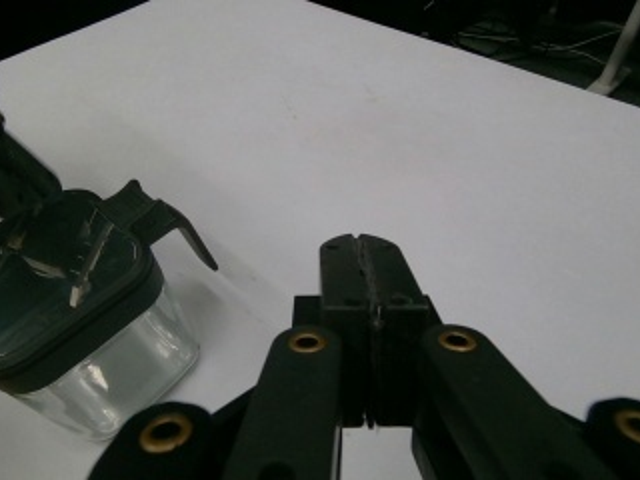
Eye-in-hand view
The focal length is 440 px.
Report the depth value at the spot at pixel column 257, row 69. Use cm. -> roughly 43.0 cm
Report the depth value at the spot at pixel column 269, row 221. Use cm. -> roughly 29.8 cm
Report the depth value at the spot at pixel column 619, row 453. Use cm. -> roughly 5.0 cm
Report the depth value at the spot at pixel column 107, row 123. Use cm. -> roughly 38.2 cm
